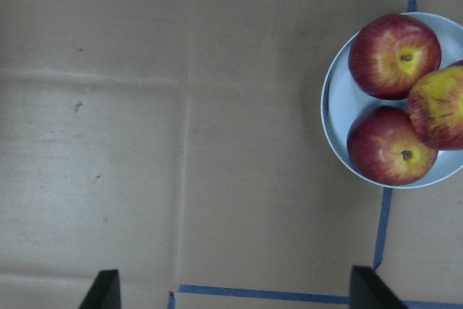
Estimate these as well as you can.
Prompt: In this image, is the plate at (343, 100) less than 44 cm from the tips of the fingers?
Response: Yes

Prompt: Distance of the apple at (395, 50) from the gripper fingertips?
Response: About 10.4 in

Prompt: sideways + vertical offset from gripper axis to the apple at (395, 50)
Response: 6.0 in to the right / 4.8 in up

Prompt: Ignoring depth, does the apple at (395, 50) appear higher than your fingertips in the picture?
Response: Yes

